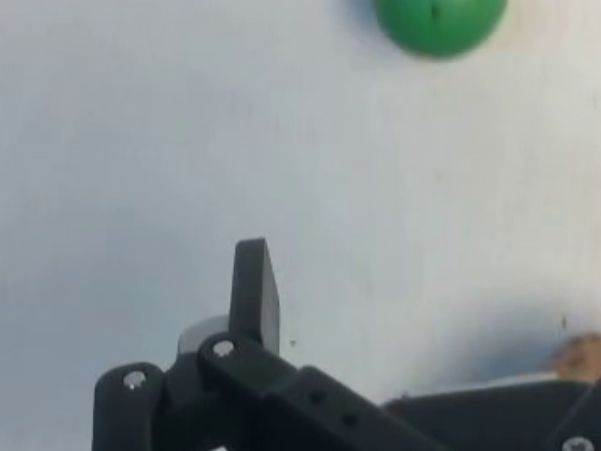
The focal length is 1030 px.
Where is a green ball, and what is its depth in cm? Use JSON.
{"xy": [437, 4], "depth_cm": 30.7}
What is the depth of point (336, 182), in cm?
39.2
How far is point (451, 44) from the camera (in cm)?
31.8
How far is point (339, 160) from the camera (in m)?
0.39
